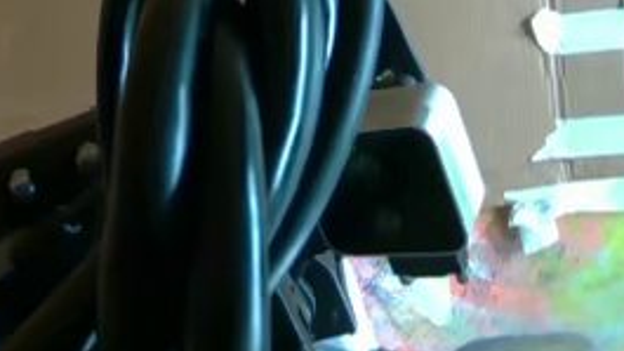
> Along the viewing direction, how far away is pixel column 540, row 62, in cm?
about 97.8 cm
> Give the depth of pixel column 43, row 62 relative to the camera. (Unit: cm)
about 93.6 cm
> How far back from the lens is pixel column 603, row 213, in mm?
about 1032 mm
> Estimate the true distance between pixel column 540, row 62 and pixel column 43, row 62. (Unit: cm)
about 62.1 cm
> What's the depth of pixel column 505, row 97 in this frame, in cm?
about 98.8 cm
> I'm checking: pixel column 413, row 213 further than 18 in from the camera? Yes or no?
no
